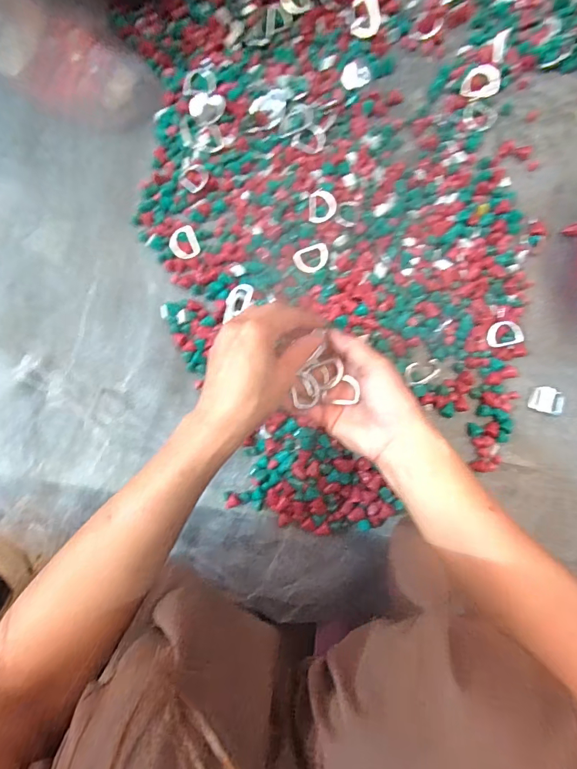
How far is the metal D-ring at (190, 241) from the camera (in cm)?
45.5
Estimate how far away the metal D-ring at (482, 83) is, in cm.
42.5
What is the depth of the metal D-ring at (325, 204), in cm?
43.3
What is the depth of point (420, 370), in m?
0.425
